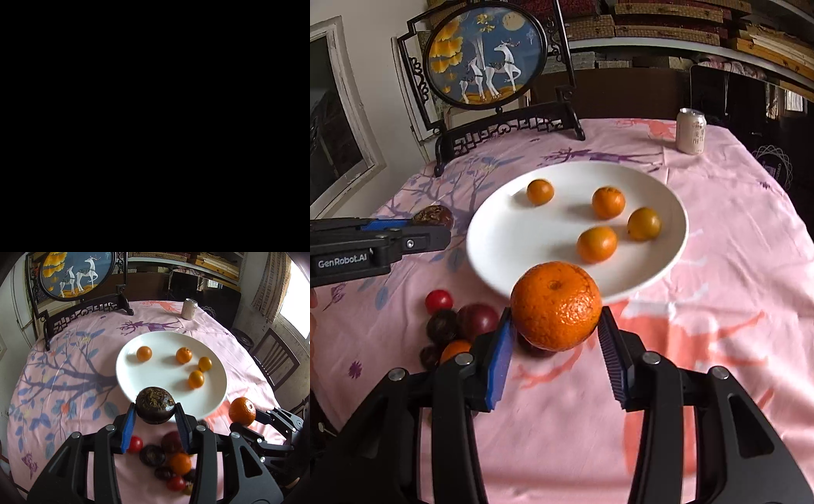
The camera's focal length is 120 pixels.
Q: I want to know how far the red tomato @ (135, 444) is from the camera. (in mm) Roughly is fine.
A: 160 millimetres
Q: From the camera's point of view, is the dark round fruit @ (155, 407) more than 200 millimetres away? Reply YES or NO.
A: NO
Q: Depth estimate for point (115, 458), please. (in mm) Roughly is fine.
A: 158 millimetres
Q: Work out how far the white plate @ (135, 368) is from the camera's viewpoint. (in mm) Roughly is fine.
A: 271 millimetres
Q: Please determine whether point (121, 346) is closer to the camera than point (125, 429). Reply YES or NO.
A: NO
Q: Estimate the true distance between the dark round fruit @ (155, 407) and the white plate @ (135, 368). (in mm) Roughly is fine.
A: 176 millimetres
